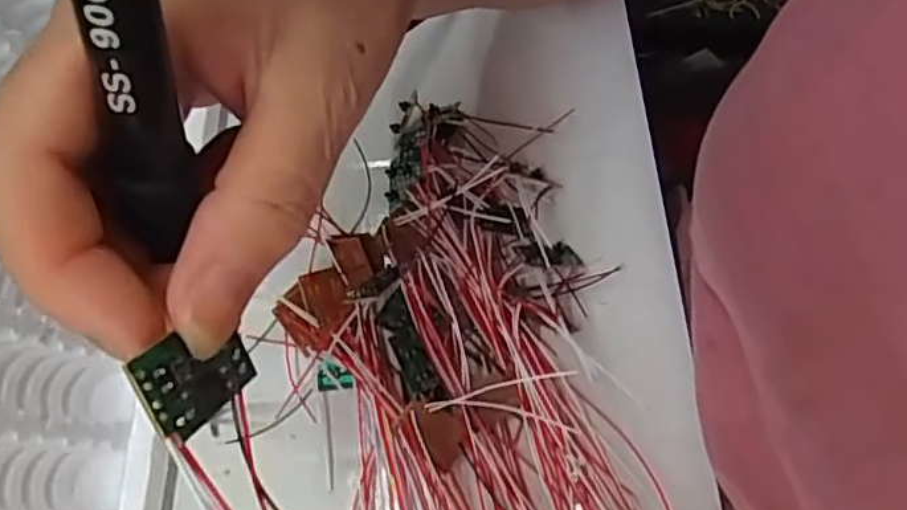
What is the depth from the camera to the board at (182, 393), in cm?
14.8
